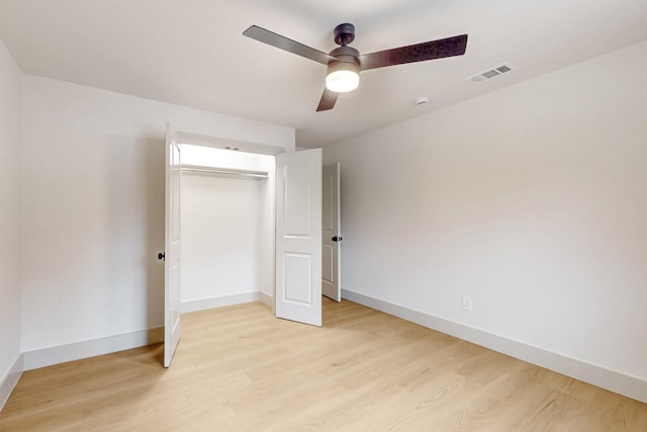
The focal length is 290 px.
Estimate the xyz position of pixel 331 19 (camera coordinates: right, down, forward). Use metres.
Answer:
(0.05, -1.21, 1.79)

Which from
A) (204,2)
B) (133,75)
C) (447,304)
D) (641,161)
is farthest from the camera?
(447,304)

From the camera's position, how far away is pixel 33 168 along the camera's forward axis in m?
2.51

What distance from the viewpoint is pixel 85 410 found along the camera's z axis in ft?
6.36

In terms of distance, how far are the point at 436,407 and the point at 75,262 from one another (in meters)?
3.22

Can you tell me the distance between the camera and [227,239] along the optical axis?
14.0 feet

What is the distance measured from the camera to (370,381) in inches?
89.2

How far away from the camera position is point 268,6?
1.69 m

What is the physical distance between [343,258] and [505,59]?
332 centimetres

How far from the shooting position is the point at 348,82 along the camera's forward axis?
190 cm

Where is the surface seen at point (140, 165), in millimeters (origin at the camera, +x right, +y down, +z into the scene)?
(-1864, -513, 2939)

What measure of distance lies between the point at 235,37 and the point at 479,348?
3429 millimetres

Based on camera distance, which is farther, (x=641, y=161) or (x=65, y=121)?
(x=65, y=121)

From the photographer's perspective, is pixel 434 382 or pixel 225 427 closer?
pixel 225 427

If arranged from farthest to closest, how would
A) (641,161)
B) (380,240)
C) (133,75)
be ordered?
(380,240), (133,75), (641,161)

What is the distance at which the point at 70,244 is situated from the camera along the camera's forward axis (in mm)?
2625

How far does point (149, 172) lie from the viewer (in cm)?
298

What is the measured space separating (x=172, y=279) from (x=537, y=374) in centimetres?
322

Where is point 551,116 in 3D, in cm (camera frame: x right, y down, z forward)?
(196, -85, 248)

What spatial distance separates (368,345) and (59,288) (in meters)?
2.90

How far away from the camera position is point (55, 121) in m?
2.59

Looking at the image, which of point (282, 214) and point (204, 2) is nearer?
point (204, 2)

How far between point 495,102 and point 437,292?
2.09 metres
